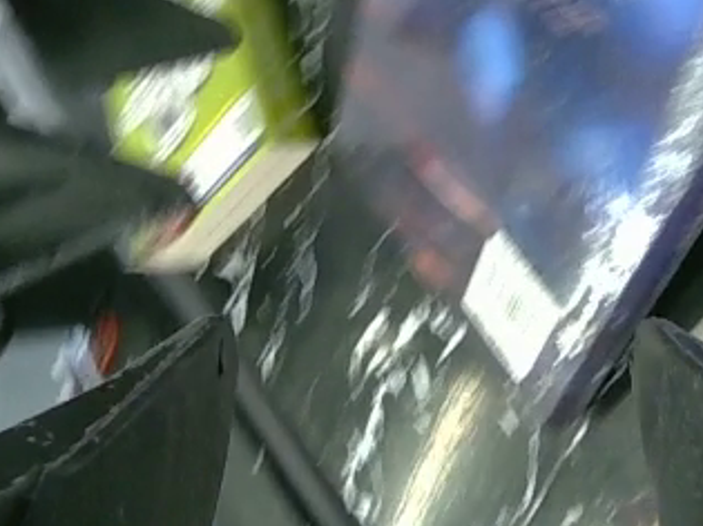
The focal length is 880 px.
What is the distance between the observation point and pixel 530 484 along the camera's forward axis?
30.2 cm

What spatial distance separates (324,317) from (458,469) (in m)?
0.10

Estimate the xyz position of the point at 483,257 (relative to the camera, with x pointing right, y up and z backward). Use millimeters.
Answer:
(42, 2, -273)

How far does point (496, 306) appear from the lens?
0.889 ft

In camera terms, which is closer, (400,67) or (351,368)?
(400,67)

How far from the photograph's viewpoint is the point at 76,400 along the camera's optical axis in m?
0.11

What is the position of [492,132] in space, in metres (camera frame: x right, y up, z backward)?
(0.042, 0.039, -0.255)

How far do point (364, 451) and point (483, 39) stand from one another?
19.8 cm

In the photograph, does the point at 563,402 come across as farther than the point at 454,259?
No

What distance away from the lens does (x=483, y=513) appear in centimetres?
32.3

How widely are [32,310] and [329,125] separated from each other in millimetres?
263

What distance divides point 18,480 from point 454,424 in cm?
26.0

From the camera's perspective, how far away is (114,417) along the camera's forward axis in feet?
0.34

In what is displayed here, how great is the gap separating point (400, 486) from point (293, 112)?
0.17 meters

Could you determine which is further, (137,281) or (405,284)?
(137,281)

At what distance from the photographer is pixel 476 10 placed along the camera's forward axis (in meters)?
0.25

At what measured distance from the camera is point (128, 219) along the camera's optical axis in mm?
260

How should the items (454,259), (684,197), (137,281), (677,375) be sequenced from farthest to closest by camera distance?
1. (137,281)
2. (454,259)
3. (684,197)
4. (677,375)

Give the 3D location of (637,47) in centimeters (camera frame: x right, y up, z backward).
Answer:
(6.7, 5.1, -19.8)

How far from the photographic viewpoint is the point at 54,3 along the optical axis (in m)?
0.32

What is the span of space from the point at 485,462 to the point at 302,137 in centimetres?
16.3

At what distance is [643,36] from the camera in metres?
0.20

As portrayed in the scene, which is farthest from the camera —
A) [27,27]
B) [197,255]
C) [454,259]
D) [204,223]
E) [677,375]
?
[197,255]
